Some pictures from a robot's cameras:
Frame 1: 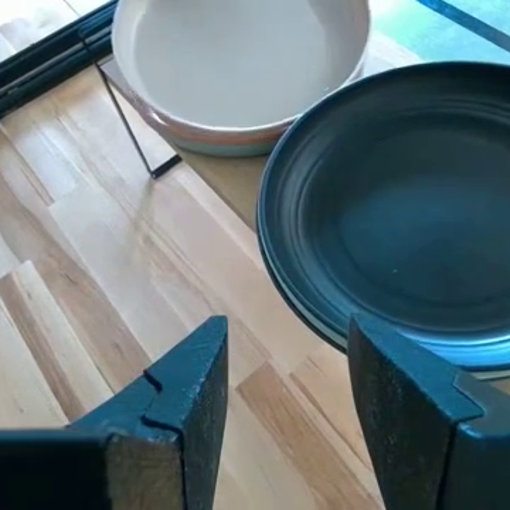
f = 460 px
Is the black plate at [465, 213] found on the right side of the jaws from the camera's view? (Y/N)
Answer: Y
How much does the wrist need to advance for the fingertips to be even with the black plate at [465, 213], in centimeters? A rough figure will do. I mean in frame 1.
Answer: 15 cm
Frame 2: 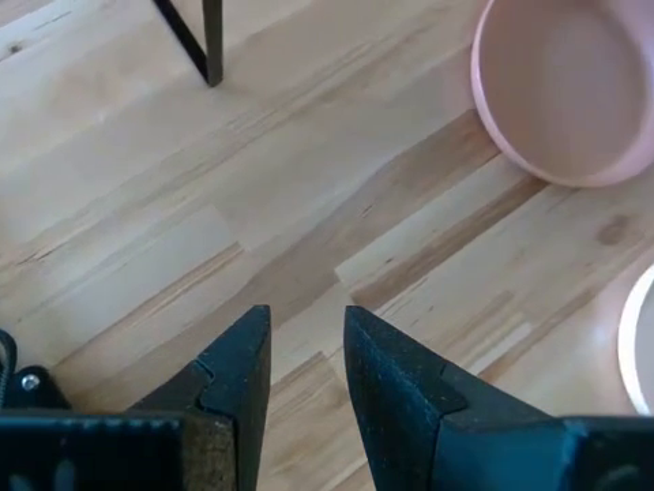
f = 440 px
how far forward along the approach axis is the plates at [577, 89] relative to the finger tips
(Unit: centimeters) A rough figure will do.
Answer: 30 cm
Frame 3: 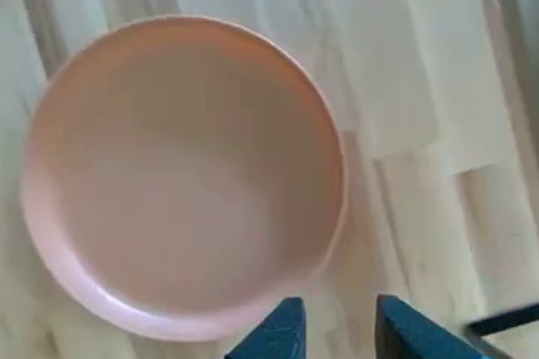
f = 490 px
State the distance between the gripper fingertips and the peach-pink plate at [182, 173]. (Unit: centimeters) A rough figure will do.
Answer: 22 cm
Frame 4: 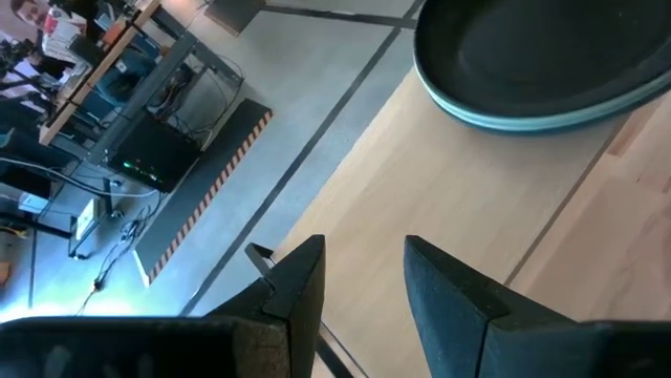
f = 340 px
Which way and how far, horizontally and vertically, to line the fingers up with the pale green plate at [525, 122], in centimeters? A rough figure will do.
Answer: right by 12 cm, then up by 2 cm
